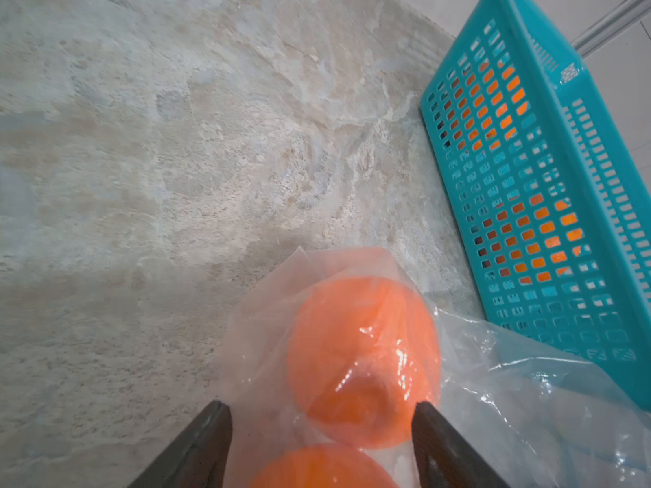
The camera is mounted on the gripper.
Query: Can you tell me how I should move the hand, sideways, vertically and forward or back, to get to the orange at column 363, row 358? Reply in plain English.
Result: Move the gripper 1.6 cm right, 0.7 cm up and 1.5 cm forward.
Query: Is the basket at column 583, row 280 less than 30 cm from where the fingers end? True or false?
Result: true
